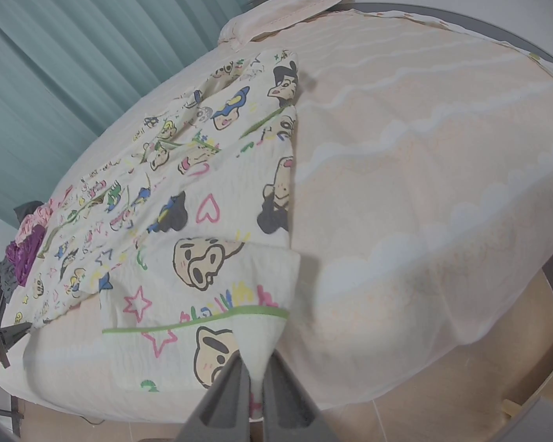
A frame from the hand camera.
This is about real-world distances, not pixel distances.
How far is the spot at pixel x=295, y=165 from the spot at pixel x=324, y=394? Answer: Roughly 14 cm in a straight line.
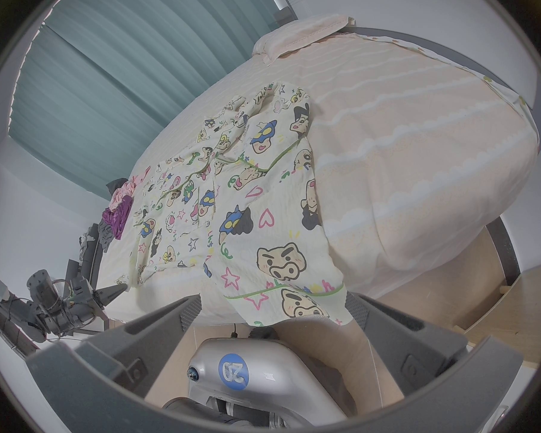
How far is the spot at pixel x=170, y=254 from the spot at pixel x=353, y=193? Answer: Roughly 30 cm in a straight line.
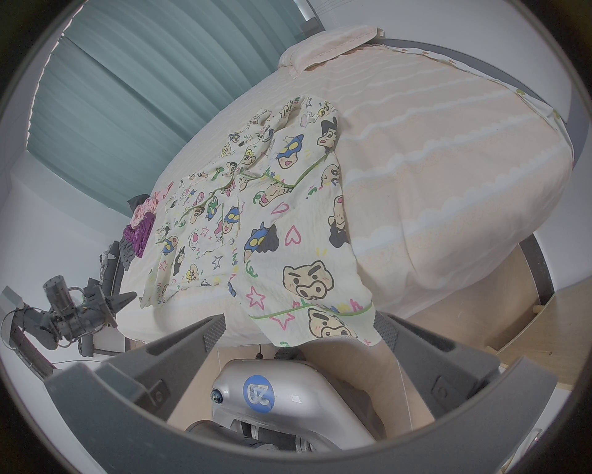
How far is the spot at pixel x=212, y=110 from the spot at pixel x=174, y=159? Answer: Roughly 59 cm in a straight line.
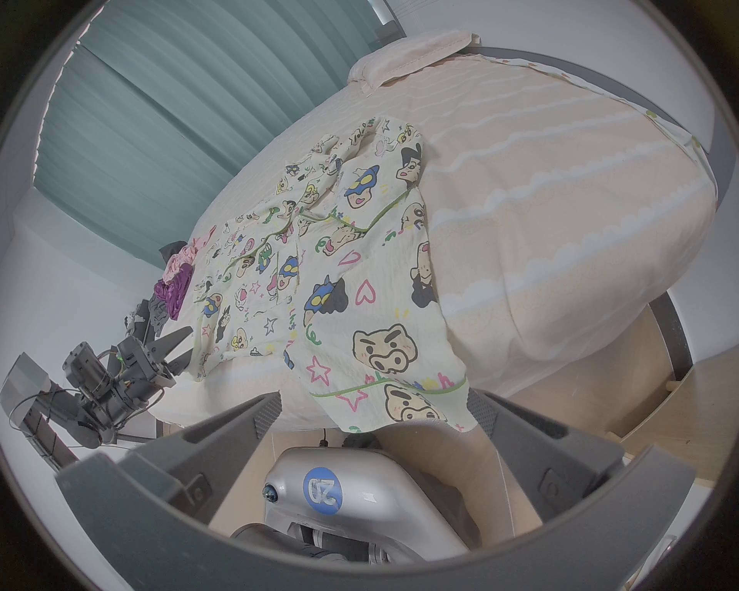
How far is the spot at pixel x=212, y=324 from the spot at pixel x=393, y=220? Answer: Roughly 37 cm in a straight line.
